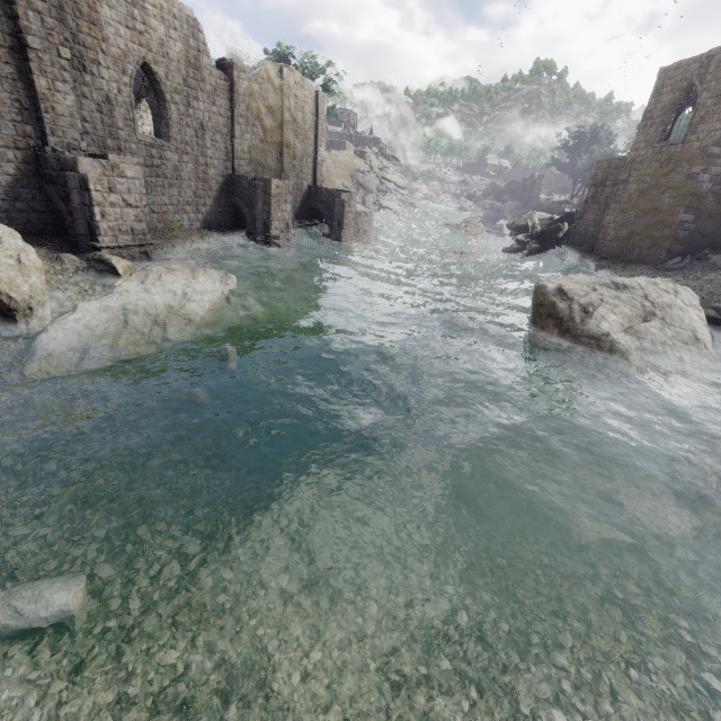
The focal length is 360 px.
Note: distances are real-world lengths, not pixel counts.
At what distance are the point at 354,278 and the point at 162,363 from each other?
1299 cm

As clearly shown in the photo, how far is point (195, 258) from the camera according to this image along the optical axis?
16.8 meters

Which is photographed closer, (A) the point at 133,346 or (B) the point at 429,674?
(B) the point at 429,674

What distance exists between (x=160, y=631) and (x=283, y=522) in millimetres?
2238

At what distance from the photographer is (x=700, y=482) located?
7.52m

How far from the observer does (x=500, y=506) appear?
7223mm

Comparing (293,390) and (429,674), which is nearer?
(429,674)

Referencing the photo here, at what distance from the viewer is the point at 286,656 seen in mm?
4648

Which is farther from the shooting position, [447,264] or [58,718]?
[447,264]

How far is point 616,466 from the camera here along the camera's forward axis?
8.30 m

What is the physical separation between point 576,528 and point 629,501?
1.38m

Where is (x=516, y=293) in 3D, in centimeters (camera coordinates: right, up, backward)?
(960, 412, -2217)

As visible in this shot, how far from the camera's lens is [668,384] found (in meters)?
11.4

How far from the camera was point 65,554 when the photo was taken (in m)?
5.31

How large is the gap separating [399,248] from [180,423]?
82.0ft

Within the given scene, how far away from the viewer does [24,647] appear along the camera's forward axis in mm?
4328

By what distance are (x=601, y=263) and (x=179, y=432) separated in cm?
2661

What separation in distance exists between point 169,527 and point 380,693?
3978mm

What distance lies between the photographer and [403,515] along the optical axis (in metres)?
6.98

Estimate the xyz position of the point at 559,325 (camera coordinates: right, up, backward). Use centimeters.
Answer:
(639, 114, -1159)

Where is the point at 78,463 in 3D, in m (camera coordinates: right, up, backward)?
(-5.24, -1.91, -6.70)

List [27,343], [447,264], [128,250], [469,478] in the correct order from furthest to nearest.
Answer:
[447,264] > [128,250] > [27,343] > [469,478]

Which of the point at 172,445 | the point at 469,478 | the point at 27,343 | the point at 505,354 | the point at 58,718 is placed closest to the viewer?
the point at 58,718
